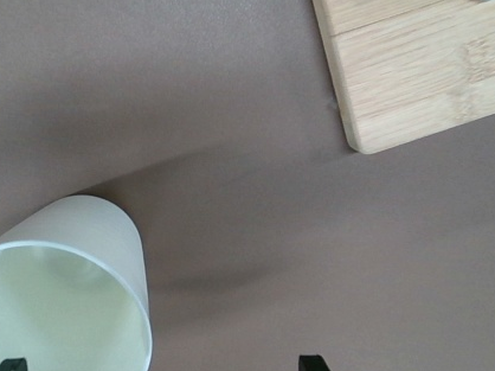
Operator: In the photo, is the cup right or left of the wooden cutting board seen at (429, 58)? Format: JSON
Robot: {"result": "left"}
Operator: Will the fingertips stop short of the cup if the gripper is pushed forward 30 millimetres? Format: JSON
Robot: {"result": true}
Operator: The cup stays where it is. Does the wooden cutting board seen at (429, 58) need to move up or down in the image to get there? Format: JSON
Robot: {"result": "down"}
